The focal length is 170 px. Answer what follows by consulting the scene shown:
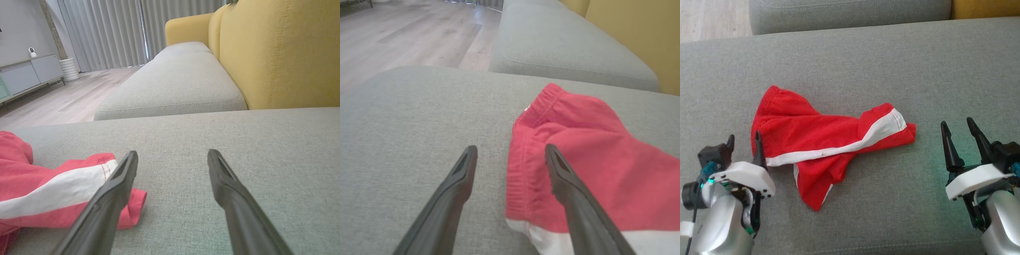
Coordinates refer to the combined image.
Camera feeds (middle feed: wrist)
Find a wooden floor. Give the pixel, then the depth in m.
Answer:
(372,35), 1.456 m

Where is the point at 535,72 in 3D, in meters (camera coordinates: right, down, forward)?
(0.074, -0.159, 0.507)

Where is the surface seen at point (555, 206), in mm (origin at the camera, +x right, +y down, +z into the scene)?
(29, 51, 109)

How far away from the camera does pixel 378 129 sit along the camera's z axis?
0.670 ft

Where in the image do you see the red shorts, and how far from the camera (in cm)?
(595, 166), 11.3 cm

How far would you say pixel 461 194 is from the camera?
7.5 cm

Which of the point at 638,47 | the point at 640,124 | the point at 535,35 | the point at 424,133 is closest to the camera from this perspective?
the point at 424,133

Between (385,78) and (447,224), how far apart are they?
337mm

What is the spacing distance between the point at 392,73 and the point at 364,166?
229 millimetres

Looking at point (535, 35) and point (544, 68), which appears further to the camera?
point (535, 35)

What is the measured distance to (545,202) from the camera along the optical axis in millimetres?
108

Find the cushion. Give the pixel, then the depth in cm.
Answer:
(390,141), 19.0 cm

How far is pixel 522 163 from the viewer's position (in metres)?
0.12

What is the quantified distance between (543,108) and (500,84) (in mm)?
180

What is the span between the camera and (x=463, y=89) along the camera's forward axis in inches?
11.28

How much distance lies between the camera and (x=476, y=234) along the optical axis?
0.427 ft

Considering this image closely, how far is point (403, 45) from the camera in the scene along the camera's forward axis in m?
1.35

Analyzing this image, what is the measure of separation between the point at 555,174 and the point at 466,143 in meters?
0.13

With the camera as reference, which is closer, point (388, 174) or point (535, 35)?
point (388, 174)

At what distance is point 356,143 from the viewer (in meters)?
0.19
